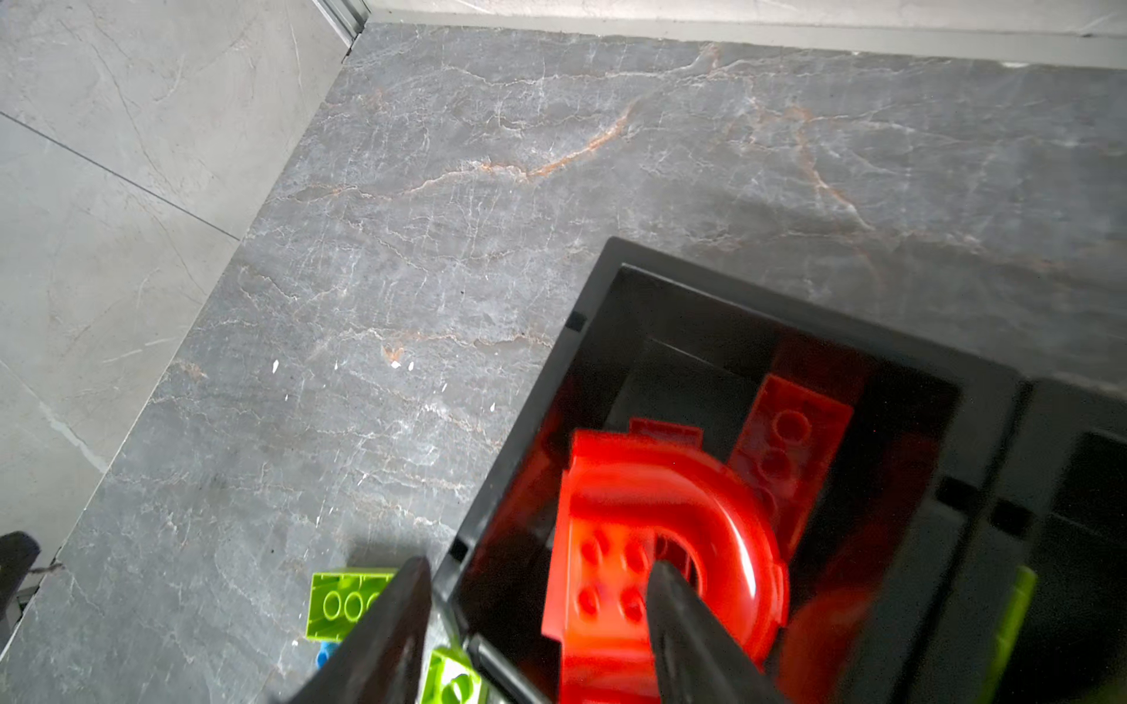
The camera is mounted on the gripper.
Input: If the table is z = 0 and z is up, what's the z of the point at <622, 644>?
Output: 6.2cm
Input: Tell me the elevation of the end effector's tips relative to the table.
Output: 11.5cm
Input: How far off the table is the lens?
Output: 21.2cm
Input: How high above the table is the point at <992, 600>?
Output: 7.9cm
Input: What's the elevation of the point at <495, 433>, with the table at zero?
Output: 0.0cm
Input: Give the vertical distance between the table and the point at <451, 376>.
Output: 0.0cm
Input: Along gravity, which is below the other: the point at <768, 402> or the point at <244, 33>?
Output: the point at <768, 402>
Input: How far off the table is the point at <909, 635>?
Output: 7.9cm
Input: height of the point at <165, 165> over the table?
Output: 5.1cm
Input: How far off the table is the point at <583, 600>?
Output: 6.6cm
